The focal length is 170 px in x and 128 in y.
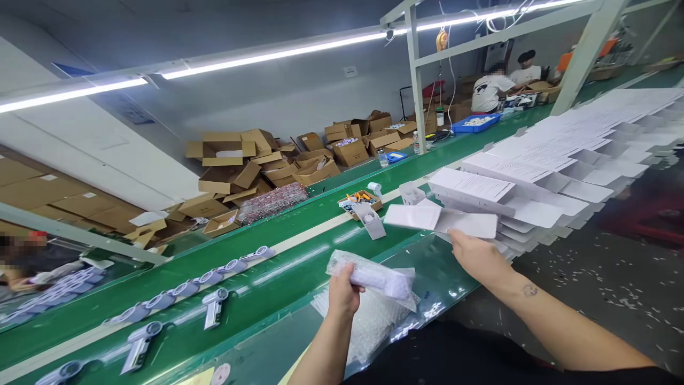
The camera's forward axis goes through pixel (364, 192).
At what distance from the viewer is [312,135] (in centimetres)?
398.0

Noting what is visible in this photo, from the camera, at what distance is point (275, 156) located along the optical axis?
270.4 cm

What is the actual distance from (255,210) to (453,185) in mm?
1207

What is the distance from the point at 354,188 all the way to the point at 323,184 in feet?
0.933

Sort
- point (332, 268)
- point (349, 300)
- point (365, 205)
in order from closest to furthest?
point (349, 300) < point (332, 268) < point (365, 205)

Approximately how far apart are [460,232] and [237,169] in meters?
3.345

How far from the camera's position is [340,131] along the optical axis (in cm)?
360.6

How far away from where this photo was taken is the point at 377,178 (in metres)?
1.391

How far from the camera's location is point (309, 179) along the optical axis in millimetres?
2287

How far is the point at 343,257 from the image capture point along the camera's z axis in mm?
407

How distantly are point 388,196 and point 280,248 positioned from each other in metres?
0.695

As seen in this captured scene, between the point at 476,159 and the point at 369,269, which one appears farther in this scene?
the point at 476,159

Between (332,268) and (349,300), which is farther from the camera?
(332,268)

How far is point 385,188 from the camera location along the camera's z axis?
158.6 centimetres

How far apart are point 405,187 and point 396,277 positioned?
0.511 metres

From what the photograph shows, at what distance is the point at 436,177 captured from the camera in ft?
1.465

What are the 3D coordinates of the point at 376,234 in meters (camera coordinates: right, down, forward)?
(0.053, 0.249, 0.748)

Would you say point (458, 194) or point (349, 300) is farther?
point (458, 194)

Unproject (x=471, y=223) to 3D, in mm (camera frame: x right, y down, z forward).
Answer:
(241, 93, 378)

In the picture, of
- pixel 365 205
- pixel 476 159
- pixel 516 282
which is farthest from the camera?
pixel 365 205

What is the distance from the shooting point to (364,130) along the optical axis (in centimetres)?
422.7

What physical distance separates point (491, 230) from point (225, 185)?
10.623 feet

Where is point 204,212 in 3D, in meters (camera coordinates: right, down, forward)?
(-2.915, 0.493, 3.042)
